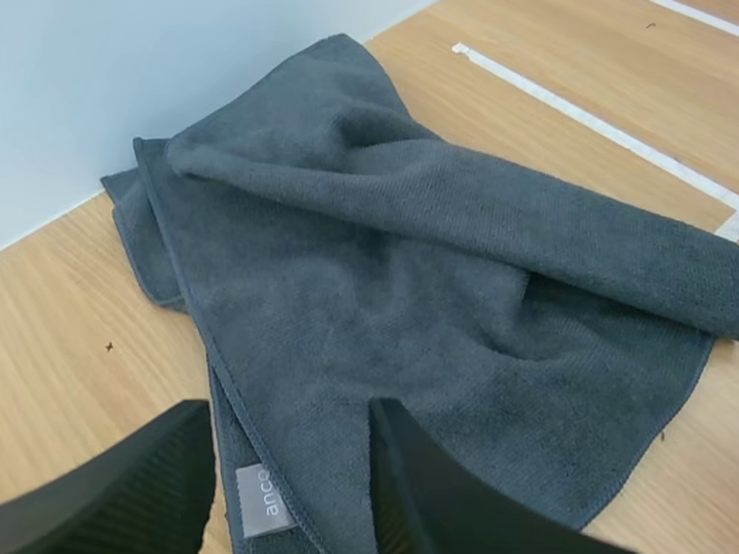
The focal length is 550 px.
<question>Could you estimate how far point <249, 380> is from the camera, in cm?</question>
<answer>approximately 27.9 centimeters</answer>
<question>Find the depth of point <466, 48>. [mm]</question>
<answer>approximately 446 millimeters</answer>
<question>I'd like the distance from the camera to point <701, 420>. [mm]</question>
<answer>approximately 269 millimeters</answer>
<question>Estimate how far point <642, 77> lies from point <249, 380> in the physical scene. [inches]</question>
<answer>approximately 14.2 inches</answer>
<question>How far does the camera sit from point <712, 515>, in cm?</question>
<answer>approximately 24.5 centimeters</answer>
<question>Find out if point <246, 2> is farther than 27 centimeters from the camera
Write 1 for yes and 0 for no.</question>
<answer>1</answer>
